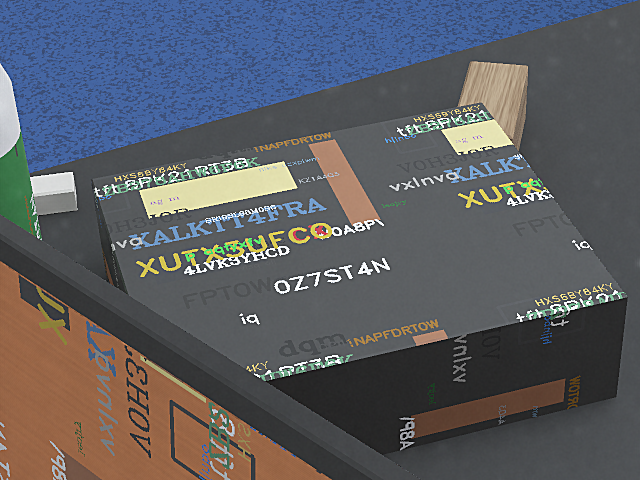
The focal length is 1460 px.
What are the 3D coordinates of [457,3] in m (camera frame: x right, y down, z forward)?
(0.262, -0.451, 2.794)

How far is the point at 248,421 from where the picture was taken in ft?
1.193

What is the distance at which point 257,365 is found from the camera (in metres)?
0.613

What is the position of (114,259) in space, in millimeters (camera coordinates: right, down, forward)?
(-96, 9, 682)

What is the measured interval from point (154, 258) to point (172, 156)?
18.7 centimetres

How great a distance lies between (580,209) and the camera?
2.609 feet

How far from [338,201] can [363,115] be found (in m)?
0.185

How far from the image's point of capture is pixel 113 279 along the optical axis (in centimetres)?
71.8

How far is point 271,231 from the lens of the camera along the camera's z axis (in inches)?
27.07

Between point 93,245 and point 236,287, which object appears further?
point 93,245

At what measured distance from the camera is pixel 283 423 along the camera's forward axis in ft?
1.159

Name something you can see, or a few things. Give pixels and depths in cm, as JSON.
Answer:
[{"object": "box", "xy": [376, 275], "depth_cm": 65.8}]

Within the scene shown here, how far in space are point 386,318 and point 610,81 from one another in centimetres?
33.2

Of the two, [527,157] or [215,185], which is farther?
[527,157]

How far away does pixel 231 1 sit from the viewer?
2836 millimetres

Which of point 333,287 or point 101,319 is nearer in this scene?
point 101,319

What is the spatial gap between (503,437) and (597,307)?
7.4 cm

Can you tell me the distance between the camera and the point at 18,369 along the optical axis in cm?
43.9
